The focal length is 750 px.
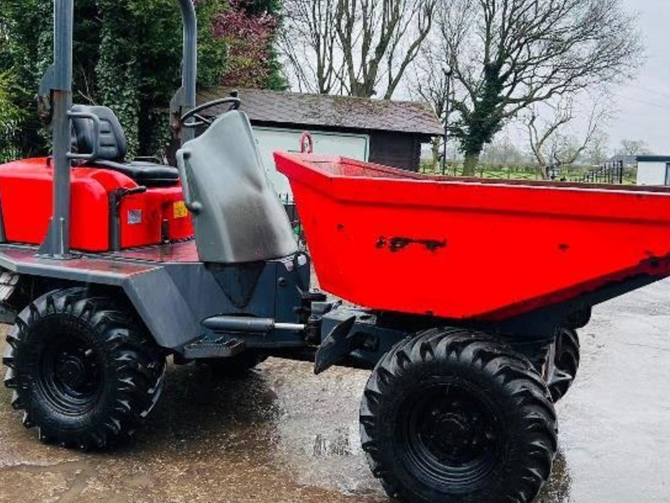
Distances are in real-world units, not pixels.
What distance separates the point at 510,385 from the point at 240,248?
148 centimetres

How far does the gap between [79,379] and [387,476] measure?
1.65m

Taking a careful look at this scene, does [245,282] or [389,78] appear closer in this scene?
[245,282]

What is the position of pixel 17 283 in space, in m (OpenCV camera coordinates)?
(-1.70, 0.17, 4.04)

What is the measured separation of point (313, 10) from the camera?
2254 cm

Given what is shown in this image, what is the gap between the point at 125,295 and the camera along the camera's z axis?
373cm

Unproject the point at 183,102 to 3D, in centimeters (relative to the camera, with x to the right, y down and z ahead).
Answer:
(-90, -88, 442)

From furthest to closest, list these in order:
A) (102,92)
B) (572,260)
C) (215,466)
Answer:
(102,92) > (215,466) > (572,260)

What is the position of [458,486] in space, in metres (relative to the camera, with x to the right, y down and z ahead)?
(0.50, 0.96, 3.08)

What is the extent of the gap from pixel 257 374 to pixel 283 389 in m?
0.35

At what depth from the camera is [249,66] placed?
48.8 feet

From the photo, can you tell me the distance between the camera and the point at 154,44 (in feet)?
37.1

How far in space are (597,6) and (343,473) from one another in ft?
83.3

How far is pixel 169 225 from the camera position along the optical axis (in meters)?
4.28

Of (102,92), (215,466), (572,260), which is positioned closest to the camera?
(572,260)

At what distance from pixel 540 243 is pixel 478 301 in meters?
0.35

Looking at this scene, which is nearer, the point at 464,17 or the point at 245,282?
the point at 245,282

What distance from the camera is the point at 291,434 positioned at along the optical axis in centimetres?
412

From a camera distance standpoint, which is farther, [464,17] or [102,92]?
[464,17]

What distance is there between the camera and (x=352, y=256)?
3155mm

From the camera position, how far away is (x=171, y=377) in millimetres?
5006

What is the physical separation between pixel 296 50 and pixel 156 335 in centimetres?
2100

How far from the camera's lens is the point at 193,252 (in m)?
4.10
